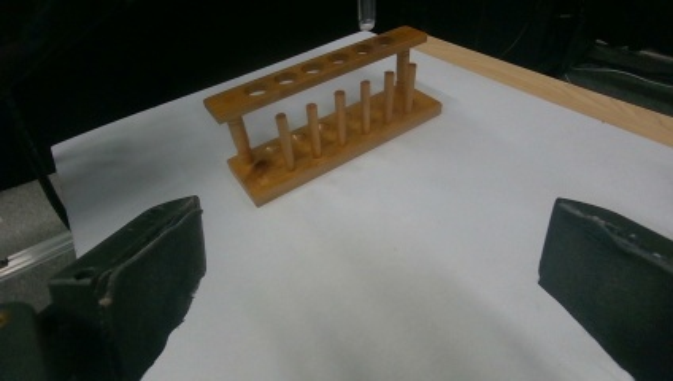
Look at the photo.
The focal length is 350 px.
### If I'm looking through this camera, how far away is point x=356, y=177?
~13.4 inches

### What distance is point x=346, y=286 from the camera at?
~10.0 inches

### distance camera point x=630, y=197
~11.5 inches

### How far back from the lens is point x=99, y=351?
~2.2 inches

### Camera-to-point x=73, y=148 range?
~16.4 inches

